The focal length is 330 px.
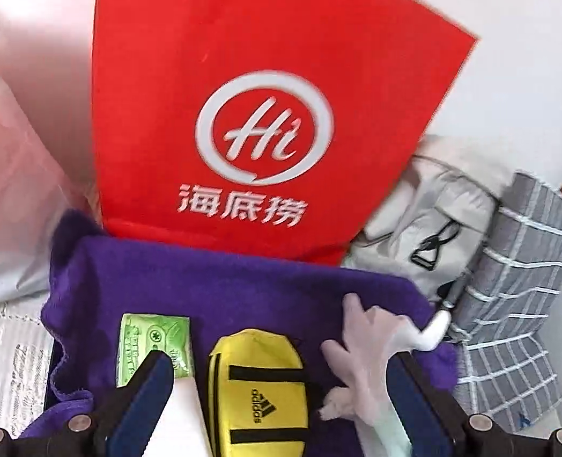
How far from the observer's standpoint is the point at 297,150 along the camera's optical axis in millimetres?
217

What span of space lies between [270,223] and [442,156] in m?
0.17

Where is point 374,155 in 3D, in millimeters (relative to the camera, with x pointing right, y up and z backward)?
(67, 54, -229)

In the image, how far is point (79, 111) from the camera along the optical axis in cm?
26.7

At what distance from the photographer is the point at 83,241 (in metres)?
0.24

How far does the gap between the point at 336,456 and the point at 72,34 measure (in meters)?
0.43

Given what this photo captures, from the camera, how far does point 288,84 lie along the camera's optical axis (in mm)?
181

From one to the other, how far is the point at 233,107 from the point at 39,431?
23.6 cm

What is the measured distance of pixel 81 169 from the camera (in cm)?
30.0

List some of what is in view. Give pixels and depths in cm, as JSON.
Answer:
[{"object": "yellow pouch", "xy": [259, 403], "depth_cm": 21.3}, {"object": "white block", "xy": [178, 449], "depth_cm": 15.6}, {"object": "purple towel", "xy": [232, 282], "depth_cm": 28.6}]

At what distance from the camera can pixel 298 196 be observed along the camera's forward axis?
9.75 inches

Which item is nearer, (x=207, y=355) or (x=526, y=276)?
(x=207, y=355)

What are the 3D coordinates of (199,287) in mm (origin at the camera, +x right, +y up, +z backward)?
(-71, -50, -276)

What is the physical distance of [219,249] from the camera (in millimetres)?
282

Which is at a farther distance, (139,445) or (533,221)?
(533,221)

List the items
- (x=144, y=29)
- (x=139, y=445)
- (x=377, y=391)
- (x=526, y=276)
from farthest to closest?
1. (x=526, y=276)
2. (x=377, y=391)
3. (x=144, y=29)
4. (x=139, y=445)

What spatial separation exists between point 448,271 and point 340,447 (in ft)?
0.71

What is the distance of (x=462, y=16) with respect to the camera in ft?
0.83
